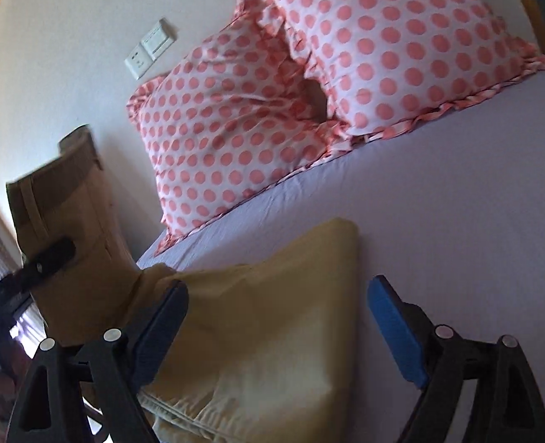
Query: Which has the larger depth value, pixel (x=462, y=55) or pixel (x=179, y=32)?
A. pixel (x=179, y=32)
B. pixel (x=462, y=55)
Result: A
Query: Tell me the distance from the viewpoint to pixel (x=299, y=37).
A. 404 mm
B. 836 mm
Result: A
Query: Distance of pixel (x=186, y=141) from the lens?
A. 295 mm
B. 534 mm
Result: B
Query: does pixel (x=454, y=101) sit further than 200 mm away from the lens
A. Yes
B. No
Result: A
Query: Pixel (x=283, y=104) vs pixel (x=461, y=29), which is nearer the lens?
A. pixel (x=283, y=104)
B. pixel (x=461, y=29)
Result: B
